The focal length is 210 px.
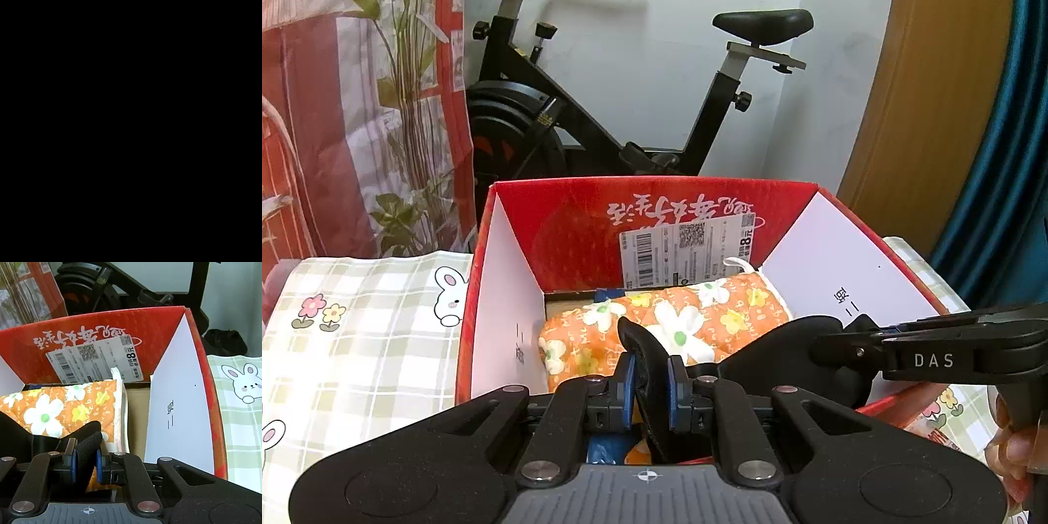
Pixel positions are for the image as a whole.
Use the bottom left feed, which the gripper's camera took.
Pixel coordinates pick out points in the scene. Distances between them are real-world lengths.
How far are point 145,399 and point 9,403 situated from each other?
186 mm

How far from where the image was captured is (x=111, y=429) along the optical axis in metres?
0.206

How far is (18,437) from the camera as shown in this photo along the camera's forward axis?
0.185 metres

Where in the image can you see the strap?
(84,446)

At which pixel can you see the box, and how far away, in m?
(182, 372), 0.199 m

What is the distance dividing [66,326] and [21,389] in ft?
0.499

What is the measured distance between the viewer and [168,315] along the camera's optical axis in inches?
9.25

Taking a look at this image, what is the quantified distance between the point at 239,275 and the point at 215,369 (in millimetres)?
837

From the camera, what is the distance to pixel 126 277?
807mm

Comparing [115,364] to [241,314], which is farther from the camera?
[241,314]

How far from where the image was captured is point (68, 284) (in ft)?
2.869

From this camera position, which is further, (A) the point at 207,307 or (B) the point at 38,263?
(A) the point at 207,307

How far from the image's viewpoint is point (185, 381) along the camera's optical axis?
0.185 meters

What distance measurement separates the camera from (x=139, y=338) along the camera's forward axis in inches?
10.19

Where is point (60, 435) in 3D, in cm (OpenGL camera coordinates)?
(-7.7, -4.7, -22.2)

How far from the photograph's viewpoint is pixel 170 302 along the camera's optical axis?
2.088ft

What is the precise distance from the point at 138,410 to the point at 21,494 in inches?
9.32

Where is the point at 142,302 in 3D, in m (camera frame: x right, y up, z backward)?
(0.050, 0.299, -0.669)

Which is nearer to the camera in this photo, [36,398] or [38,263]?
[36,398]
